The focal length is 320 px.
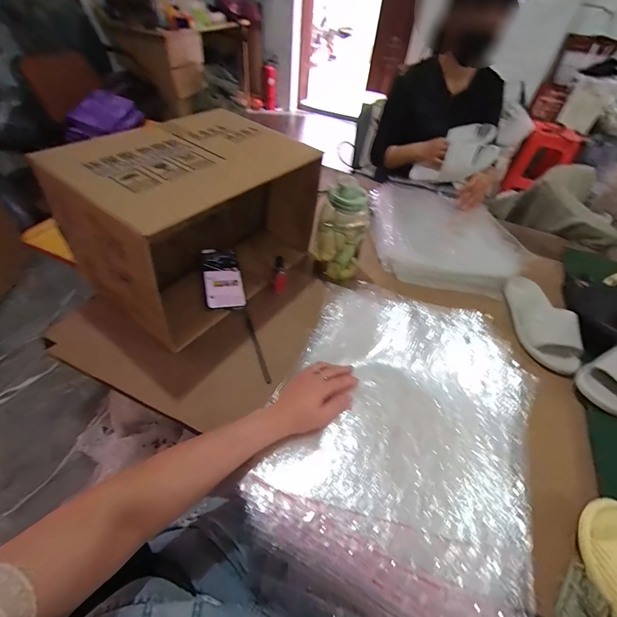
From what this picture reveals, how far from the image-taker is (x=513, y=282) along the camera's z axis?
29.91 inches

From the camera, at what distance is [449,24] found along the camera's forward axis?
977mm

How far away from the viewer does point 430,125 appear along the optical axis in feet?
3.621

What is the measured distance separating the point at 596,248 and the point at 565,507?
782mm

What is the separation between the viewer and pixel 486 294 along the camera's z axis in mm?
734

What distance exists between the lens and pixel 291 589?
1.311 feet

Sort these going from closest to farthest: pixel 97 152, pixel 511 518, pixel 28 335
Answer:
pixel 511 518 → pixel 97 152 → pixel 28 335

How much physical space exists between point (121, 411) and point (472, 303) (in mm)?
1109

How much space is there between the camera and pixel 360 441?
0.463 meters

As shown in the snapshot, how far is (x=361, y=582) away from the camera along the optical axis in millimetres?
372

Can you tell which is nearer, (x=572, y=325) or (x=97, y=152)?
(x=97, y=152)

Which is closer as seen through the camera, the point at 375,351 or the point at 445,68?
the point at 375,351

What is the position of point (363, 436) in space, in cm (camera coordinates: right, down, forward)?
(8.0, 18.8, 46.7)

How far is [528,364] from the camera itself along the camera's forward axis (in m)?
0.637

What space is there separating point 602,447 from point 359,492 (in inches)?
17.35

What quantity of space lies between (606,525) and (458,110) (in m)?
1.146

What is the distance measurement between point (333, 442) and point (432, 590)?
189mm

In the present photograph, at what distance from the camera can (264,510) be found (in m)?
0.405

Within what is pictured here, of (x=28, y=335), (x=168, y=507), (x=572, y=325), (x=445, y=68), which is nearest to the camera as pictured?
(x=168, y=507)

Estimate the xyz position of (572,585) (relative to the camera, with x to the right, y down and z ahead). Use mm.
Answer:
(325, 342, 394)

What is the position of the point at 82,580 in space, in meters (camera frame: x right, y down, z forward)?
(-0.204, 0.245, 0.288)

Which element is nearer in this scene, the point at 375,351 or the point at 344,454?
the point at 344,454

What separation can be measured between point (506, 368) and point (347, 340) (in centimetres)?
27.0
